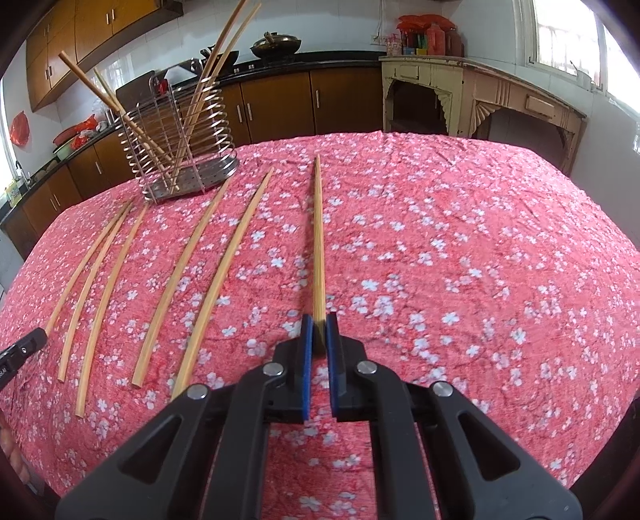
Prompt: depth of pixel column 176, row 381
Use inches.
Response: 4.4

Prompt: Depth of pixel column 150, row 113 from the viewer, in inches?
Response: 7.7

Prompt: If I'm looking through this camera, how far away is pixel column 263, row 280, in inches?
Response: 6.4

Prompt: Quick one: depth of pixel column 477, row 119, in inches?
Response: 21.2

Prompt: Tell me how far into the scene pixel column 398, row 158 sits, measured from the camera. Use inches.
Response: 11.6

